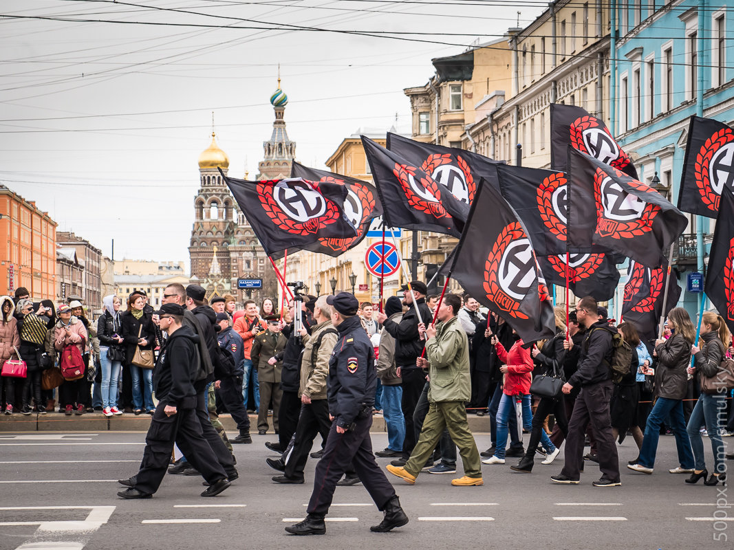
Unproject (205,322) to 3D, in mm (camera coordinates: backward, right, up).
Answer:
(-11141, -1710, -506)

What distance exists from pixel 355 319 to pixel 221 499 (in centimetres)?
223

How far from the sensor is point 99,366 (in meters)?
16.5

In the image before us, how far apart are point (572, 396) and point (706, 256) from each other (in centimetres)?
1920

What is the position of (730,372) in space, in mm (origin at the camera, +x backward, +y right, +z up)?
(-10922, 3774, -1017)

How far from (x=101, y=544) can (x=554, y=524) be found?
3.60m

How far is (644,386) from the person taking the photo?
14.6 meters

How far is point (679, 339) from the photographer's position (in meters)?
11.2

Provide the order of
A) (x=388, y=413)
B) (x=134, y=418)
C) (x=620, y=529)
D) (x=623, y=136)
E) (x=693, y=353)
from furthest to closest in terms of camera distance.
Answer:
(x=623, y=136) → (x=134, y=418) → (x=388, y=413) → (x=693, y=353) → (x=620, y=529)

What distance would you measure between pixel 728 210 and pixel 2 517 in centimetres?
754

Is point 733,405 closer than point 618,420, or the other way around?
point 618,420

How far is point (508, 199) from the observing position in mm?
14273

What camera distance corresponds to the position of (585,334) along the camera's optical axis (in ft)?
37.5

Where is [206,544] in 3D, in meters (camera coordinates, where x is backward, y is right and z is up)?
(-7.69, -1.18, -1.97)

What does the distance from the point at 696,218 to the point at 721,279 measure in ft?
67.7

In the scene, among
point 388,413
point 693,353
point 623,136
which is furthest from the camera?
point 623,136

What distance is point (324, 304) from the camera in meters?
10.1

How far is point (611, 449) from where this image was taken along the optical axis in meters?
10.7

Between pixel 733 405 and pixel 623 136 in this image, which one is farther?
pixel 623 136

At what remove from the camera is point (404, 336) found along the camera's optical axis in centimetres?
1216

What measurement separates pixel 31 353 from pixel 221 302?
292 centimetres

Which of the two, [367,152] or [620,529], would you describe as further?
[367,152]

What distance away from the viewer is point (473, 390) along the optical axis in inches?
557
